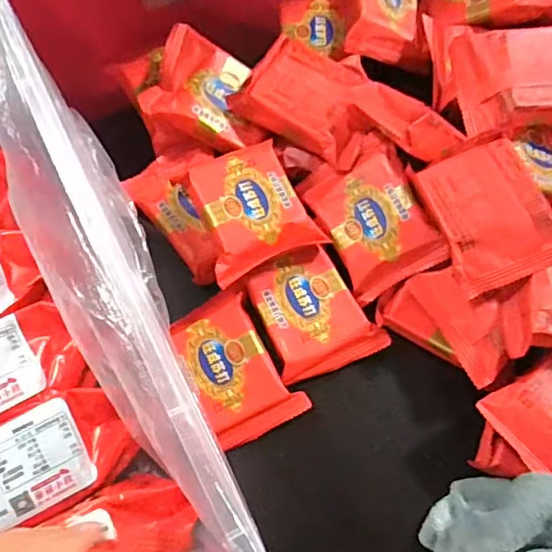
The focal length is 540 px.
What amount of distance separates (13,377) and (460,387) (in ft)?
0.818

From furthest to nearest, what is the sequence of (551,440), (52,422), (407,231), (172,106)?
(172,106) → (407,231) → (551,440) → (52,422)

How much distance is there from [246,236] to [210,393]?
0.093m

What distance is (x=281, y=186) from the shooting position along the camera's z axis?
1.101 feet

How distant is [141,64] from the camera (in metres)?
0.381

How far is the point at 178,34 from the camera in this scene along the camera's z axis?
0.370m

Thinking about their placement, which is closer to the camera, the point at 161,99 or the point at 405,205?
the point at 405,205

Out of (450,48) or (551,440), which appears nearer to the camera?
(551,440)

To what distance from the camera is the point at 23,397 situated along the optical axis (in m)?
0.269

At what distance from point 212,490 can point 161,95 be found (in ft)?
0.887

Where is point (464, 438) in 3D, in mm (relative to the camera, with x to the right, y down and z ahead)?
(113, 97, 317)

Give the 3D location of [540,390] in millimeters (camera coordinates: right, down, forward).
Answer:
(143, 62, 290)

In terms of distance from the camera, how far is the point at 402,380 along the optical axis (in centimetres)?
33.8

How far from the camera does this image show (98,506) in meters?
0.242

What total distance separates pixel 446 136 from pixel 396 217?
53 mm

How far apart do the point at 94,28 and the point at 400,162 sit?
0.220m

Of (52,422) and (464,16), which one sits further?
(464,16)

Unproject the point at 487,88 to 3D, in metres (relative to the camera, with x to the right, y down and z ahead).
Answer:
(0.127, -0.112, 0.334)

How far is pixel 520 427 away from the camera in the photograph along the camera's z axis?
285mm

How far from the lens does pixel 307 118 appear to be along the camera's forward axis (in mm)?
349

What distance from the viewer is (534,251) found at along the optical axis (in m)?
0.292

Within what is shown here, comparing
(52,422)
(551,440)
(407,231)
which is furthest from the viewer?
(407,231)

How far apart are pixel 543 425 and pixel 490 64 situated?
0.701 feet
